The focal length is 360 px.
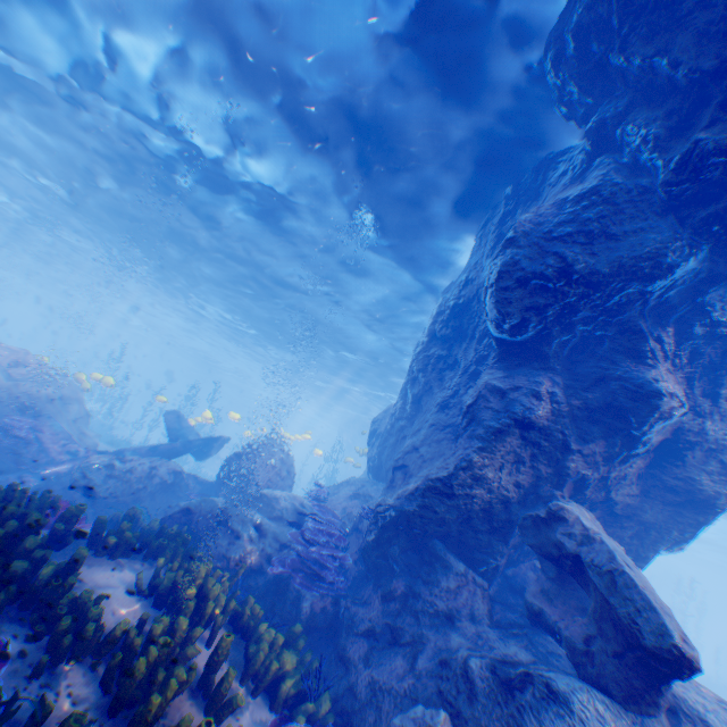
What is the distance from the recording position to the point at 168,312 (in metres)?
35.5

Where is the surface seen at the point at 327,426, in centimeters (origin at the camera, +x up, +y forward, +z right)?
(-1231, 7100, -699)

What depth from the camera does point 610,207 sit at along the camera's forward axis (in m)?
6.30

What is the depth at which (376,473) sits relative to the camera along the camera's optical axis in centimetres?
1504

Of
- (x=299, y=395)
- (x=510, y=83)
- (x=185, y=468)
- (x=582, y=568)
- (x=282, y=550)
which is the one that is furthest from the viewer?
(x=299, y=395)

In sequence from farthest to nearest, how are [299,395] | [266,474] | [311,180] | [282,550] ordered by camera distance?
[299,395] > [266,474] > [311,180] > [282,550]

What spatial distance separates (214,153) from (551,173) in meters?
10.9

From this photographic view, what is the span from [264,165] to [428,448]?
10642 millimetres

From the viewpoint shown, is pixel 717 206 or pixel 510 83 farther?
pixel 510 83

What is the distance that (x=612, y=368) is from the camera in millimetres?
7086

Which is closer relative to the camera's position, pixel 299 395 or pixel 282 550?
pixel 282 550

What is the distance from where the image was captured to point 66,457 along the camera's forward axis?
41.6 ft

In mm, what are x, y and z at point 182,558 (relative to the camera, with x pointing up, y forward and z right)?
(-3586, 6691, -3335)

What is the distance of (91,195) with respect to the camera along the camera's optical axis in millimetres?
18984

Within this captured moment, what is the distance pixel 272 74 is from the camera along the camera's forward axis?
9.23 m

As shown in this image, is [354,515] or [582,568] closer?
[582,568]

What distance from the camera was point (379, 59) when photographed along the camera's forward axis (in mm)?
7996

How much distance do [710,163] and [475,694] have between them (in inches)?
312

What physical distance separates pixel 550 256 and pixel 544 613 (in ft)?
19.8

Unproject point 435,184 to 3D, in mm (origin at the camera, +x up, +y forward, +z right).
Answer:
(5137, 10438, 2071)

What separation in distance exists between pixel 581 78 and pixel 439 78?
2923 millimetres

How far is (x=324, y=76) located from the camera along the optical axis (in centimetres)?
879

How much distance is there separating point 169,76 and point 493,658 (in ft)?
50.6
